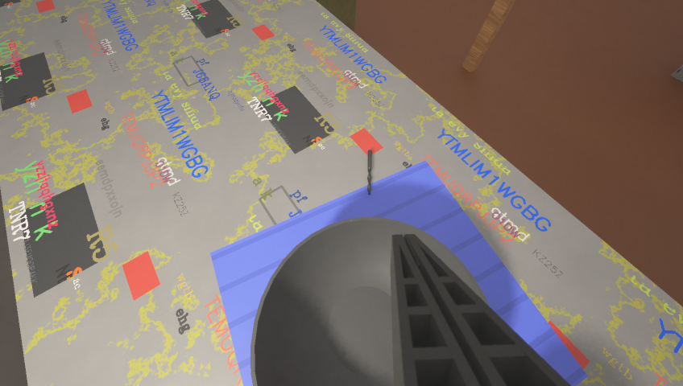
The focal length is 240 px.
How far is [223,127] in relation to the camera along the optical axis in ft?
1.148

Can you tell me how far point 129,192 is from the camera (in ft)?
0.988

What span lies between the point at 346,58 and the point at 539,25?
2329 mm

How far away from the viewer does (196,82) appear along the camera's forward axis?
15.31 inches

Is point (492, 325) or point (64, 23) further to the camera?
point (64, 23)

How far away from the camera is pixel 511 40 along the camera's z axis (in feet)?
5.758

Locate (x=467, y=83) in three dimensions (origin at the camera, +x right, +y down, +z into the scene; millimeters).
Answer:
(811, -707, 1546)

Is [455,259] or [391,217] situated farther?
[391,217]

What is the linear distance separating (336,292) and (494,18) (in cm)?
172.1

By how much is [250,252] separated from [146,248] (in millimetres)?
118

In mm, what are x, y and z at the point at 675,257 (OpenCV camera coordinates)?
(1499, 291, 1079)

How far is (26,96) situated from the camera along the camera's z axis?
0.368 metres

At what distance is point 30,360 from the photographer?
22.4 centimetres

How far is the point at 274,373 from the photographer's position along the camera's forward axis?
0.189 m

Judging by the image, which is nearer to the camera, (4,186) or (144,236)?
(144,236)

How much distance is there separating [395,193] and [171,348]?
11.32 inches

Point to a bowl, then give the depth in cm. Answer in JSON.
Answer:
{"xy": [335, 307], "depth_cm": 24.6}

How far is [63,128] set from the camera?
13.49 inches
